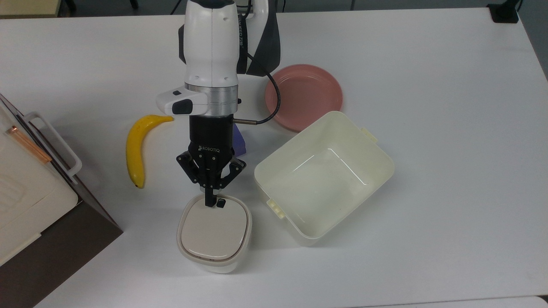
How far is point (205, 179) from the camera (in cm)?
68.5
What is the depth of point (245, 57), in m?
0.670
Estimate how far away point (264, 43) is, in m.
0.665
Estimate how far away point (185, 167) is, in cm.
68.9
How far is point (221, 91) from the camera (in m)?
0.601
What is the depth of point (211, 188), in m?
0.687
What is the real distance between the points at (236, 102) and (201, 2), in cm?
16.2
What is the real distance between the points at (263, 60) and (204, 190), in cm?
25.8
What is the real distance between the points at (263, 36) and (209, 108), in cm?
16.7
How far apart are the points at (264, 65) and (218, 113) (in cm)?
14.0
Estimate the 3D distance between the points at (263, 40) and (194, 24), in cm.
13.9
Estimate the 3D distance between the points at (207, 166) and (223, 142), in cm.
6.4
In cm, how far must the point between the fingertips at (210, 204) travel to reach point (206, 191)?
3.2
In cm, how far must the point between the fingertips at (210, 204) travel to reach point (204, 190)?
3.3
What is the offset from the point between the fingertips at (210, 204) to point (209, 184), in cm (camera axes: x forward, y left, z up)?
-1.8, 0.0, 3.9
